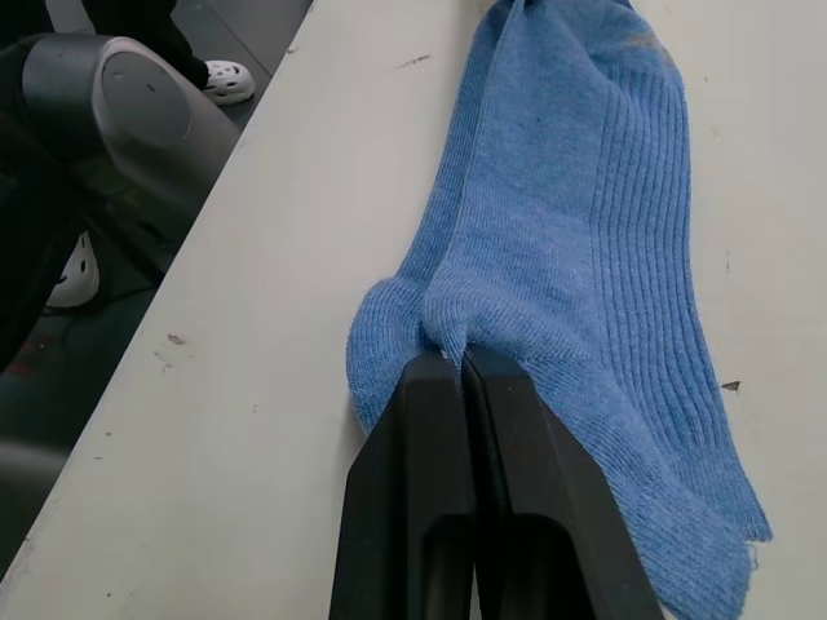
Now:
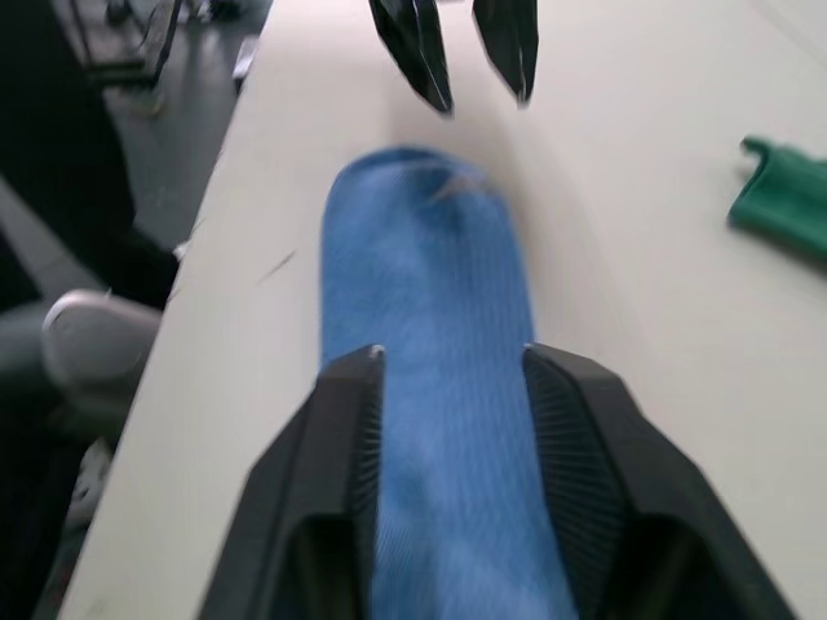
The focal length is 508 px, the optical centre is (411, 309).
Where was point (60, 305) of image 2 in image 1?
[113, 47]
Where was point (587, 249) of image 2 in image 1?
[749, 158]
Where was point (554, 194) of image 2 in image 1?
[725, 91]
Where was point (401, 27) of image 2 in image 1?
out of view
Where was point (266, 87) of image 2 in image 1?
out of view
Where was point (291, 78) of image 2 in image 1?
out of view
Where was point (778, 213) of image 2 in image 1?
out of view
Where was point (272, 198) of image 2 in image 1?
out of view
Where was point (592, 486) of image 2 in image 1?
on the gripper
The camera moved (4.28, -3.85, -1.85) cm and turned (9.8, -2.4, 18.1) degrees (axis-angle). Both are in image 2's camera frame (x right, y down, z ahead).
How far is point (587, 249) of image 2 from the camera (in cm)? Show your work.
In image 1: (749, 158)
Lens distortion: small
Without the rotation = (749, 158) rotated by (-9.8, 2.4, -18.1) degrees = (712, 148)
Shift in x = 712 - 587 = 125 px
Pixels from centre = 712 - 411 = 301 px
Depth = (focal length · move right - pixels from centre · move ahead) / shift = (508 · 4.28 - 301 · (-1.85)) / 125 = (2174.24 - (-556.85)) / 125 = 2731.09 / 125 = 21.8 cm
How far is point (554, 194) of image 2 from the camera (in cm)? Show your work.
In image 1: (725, 91)
Lens distortion: small
Without the rotation = (725, 91) rotated by (-9.8, 2.4, -18.1) degrees = (664, 99)
Shift in x = 664 - 554 = 110 px
Pixels from centre = 664 - 411 = 253 px
Depth = (focal length · move right - pixels from centre · move ahead) / shift = (508 · 4.28 - 253 · (-1.85)) / 110 = (2174.24 - (-468.05)) / 110 = 2642.29 / 110 = 24.0 cm
